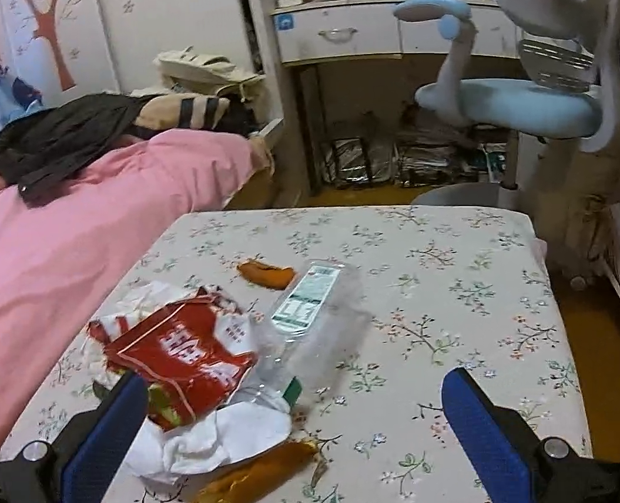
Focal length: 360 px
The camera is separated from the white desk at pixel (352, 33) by 104 centimeters.
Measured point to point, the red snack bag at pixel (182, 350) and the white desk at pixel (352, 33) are 115 centimeters apart.
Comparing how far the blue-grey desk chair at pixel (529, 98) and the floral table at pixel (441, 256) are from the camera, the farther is the blue-grey desk chair.
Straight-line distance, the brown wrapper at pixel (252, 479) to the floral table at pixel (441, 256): 30 centimeters.
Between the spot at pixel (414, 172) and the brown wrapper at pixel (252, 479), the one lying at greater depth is the spot at pixel (414, 172).
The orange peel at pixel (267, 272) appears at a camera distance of 38 centimeters.
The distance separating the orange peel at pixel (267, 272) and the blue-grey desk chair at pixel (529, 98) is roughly 56 centimeters.
